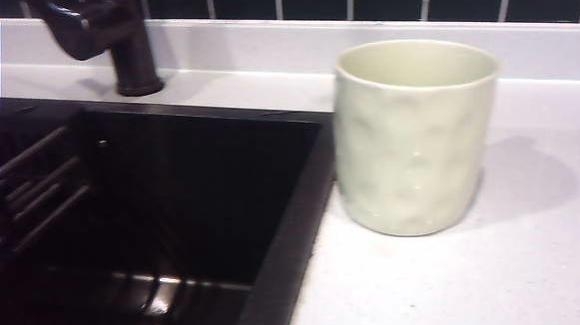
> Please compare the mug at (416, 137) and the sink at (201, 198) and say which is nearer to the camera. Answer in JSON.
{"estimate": "mug"}
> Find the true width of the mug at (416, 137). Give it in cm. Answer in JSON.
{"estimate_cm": 8.4}
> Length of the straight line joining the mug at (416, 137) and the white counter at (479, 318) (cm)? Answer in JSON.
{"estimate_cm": 9.4}
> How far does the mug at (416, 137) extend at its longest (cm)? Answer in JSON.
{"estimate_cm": 11.8}
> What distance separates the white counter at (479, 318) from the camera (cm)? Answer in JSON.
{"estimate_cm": 21.8}
